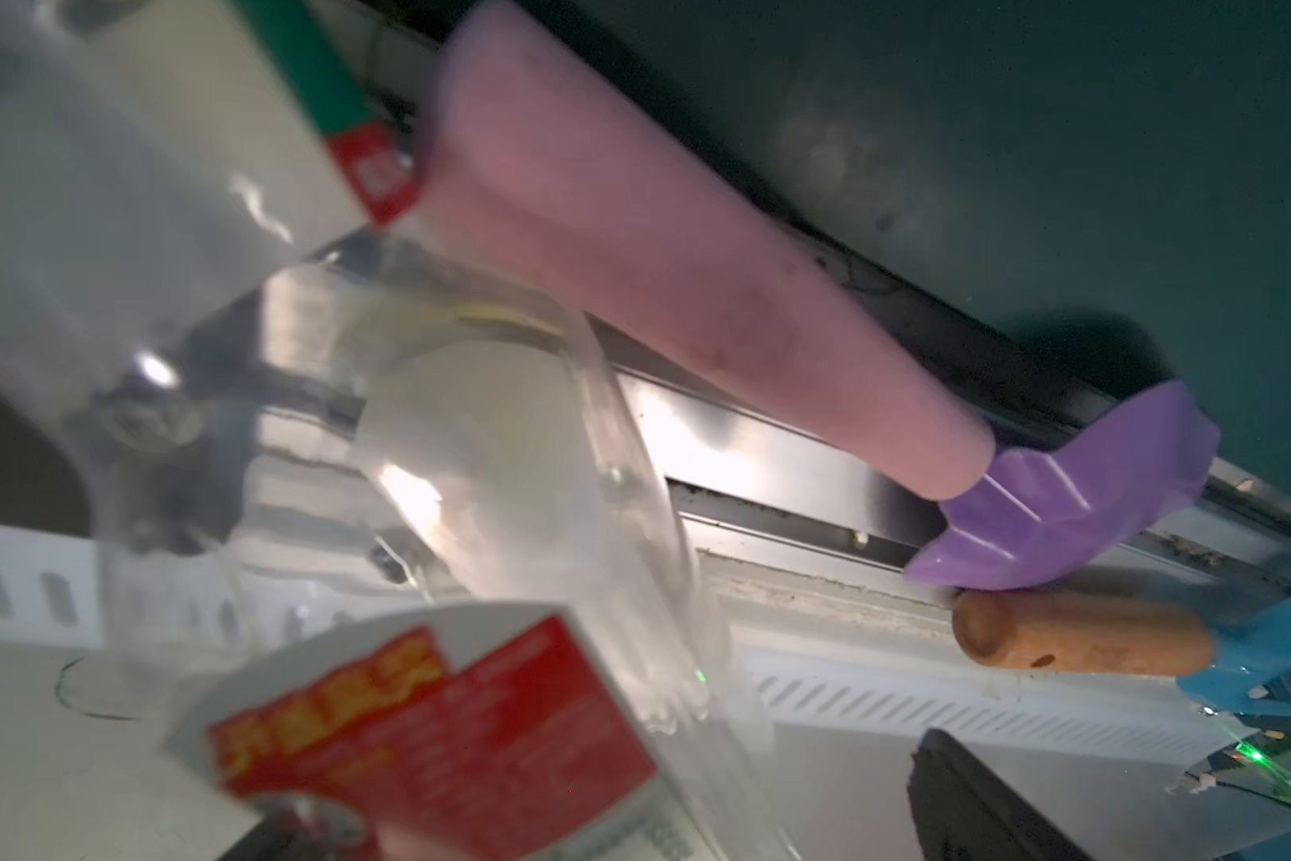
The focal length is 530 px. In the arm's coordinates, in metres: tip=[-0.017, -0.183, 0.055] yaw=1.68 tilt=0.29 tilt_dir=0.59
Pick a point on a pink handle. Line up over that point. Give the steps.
Pink handle: at (556, 178)
Where the gripper would land: (607, 540)
Gap right in the image ≈ -0.005 m
Gap up in the image ≈ 0.081 m
Image right, in the arm's axes = (cos(yaw), sin(yaw)) = (cos(1.68), sin(1.68)) = (-0.109, 0.994)
Image up, in the arm's axes = (-sin(yaw), cos(yaw)) = (-0.994, -0.109)
Move = gap right · image right + gap up · image up = -0.005 · (-0.109, 0.994) + 0.081 · (-0.994, -0.109) = (-0.080, -0.014) m
Target = tip + move = (-0.017, -0.183) + (-0.080, -0.014) = (-0.097, -0.197) m
Length of the move = √((-0.080)² + (-0.014)²) = 0.081 m
Lined up before the move (within 0.02 m)? 0.081 ≥ 0.02, so no
